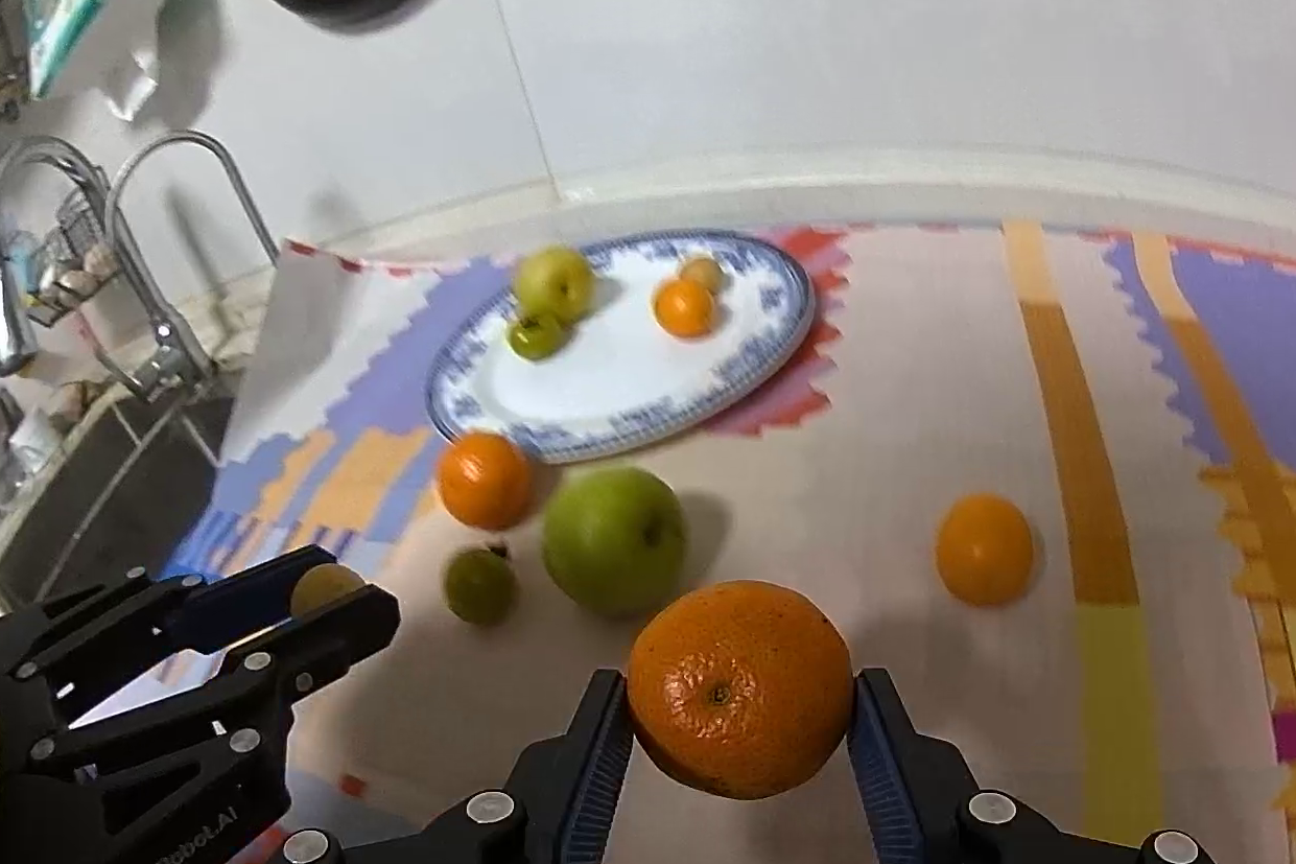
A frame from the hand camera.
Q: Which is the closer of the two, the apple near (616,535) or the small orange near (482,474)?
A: the apple
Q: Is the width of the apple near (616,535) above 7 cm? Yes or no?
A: no
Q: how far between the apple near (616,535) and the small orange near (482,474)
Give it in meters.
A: around 0.082 m
